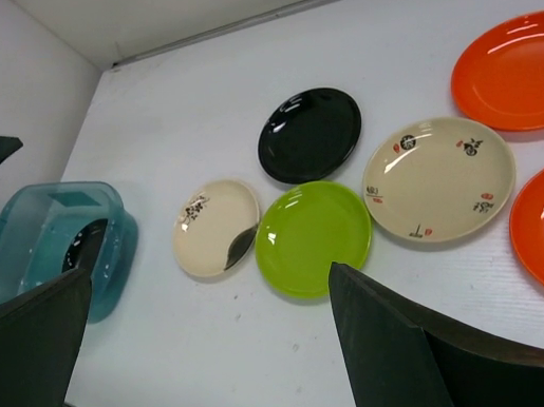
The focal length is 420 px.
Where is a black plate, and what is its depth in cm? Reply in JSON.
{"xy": [310, 136], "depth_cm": 57.7}
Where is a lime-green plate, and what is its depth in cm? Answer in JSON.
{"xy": [317, 226], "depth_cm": 51.8}
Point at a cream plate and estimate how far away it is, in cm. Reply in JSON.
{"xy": [438, 180], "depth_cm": 46.0}
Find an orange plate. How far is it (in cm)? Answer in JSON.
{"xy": [507, 75], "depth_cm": 45.6}
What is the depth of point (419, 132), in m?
0.490
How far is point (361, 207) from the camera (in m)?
0.486
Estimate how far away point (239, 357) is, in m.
0.516
